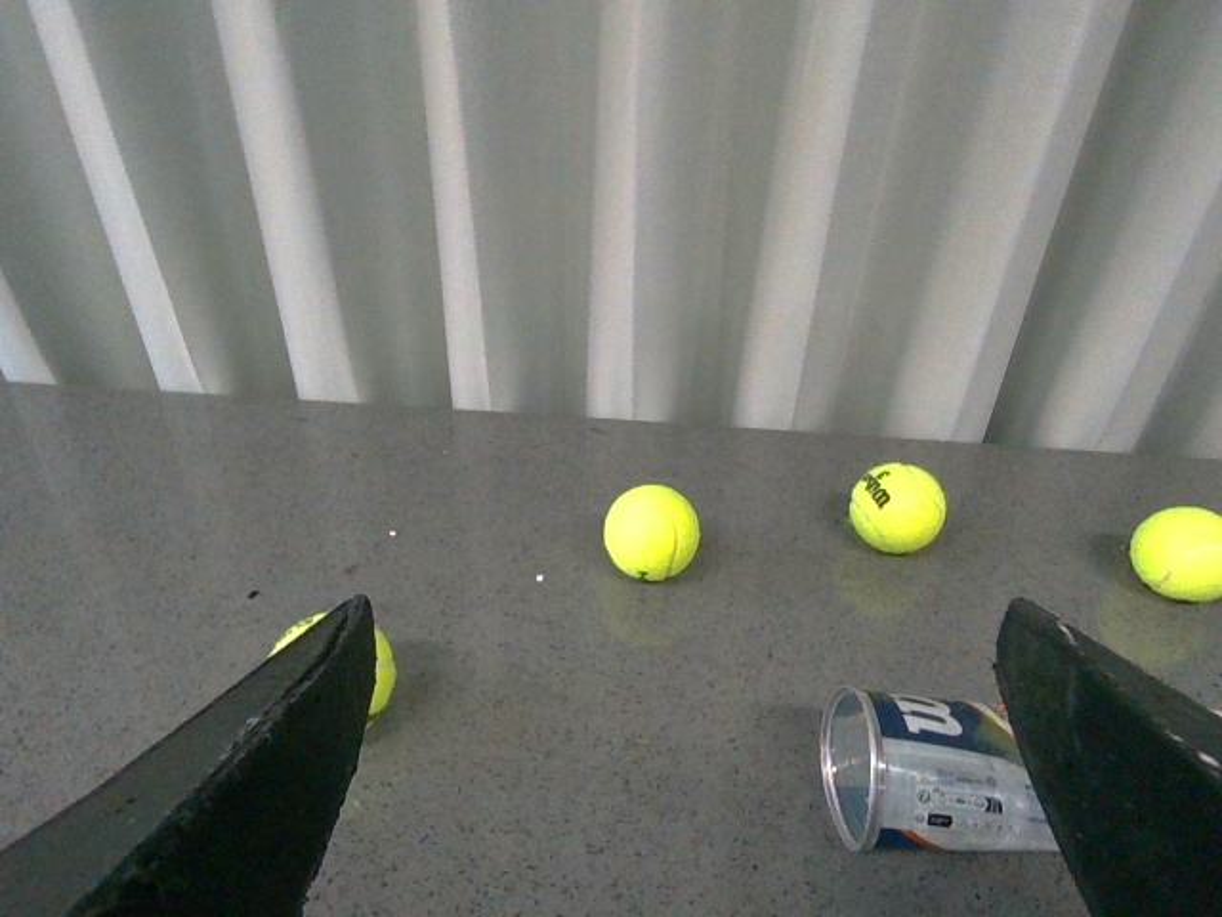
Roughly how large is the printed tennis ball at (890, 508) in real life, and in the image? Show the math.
Real span: about 6.8 cm
Endpoints: (850, 508), (946, 508)
Span in the image = 946 - 850 = 96 px
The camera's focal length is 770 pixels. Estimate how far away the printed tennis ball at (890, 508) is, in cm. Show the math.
Distance from the camera = focal length * real span / span in the image = 770 * 6.8 / 96 = 54.5 cm
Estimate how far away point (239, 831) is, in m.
0.070
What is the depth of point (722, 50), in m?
0.595
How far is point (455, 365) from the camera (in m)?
0.750
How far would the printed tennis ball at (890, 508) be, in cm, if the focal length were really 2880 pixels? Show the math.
Distance from the camera = focal length * real span / span in the image = 2880 * 6.8 / 96 = 204.0 cm
